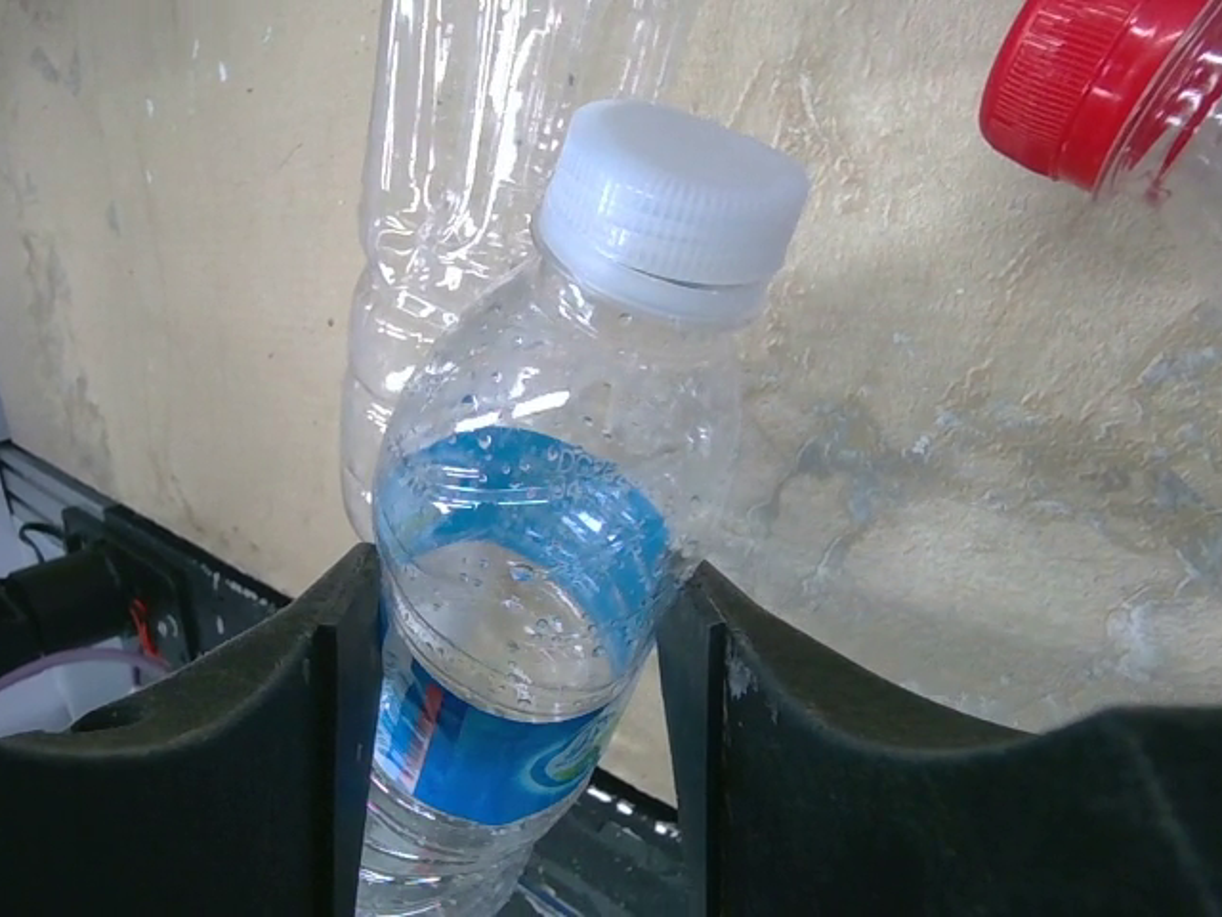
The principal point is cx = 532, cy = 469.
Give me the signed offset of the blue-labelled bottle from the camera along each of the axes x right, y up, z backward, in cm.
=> (0.4, 0.3, -11.8)
